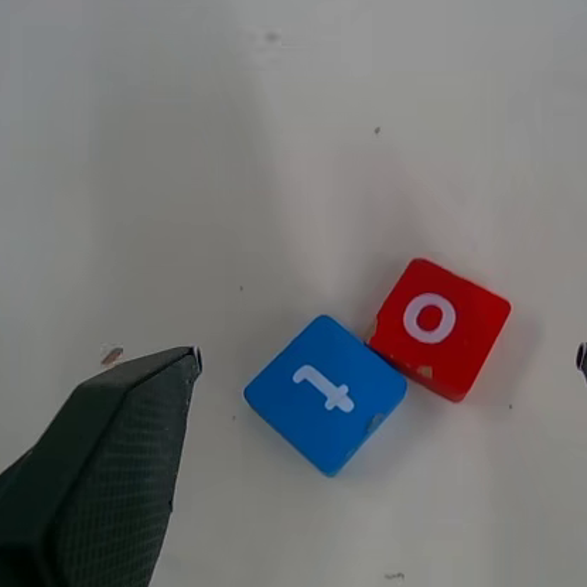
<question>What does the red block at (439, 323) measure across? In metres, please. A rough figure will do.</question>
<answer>I'd estimate 0.03 metres.</answer>
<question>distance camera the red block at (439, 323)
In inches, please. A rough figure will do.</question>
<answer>Depth: 6 inches.</answer>
